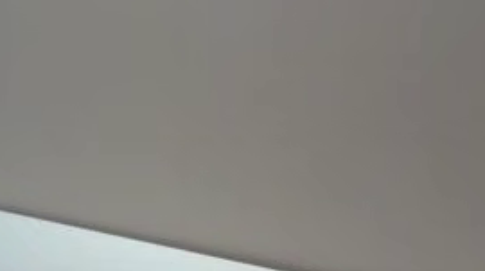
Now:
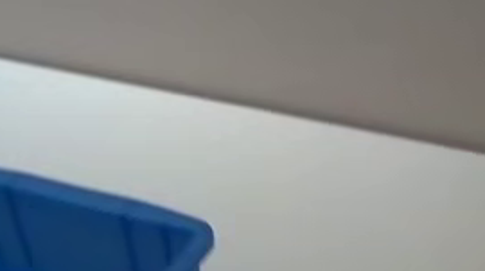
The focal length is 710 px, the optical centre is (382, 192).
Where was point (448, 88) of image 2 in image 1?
out of view
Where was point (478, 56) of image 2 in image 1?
out of view
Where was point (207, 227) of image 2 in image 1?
out of view
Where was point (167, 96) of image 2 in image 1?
out of view
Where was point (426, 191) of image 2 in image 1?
out of view
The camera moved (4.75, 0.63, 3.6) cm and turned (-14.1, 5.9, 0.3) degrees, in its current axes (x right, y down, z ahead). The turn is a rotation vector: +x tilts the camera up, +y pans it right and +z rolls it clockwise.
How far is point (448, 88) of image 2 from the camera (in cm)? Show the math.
Same point in image 1: out of view, so can't triangulate
Estimated depth ~ 55.8 cm
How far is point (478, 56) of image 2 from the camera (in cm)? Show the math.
Same point in image 1: out of view, so can't triangulate
Estimated depth ~ 53.5 cm
